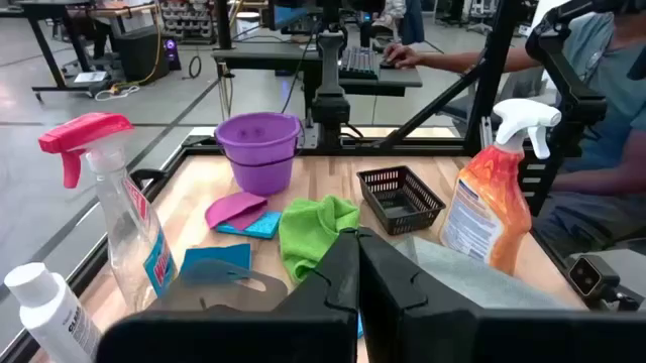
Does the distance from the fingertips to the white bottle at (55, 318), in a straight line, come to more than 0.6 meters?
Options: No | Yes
No
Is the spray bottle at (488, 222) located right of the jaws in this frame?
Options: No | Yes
Yes
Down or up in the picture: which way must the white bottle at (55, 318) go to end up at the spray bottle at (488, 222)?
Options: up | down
up
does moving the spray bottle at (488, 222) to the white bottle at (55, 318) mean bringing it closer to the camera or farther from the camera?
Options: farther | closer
closer
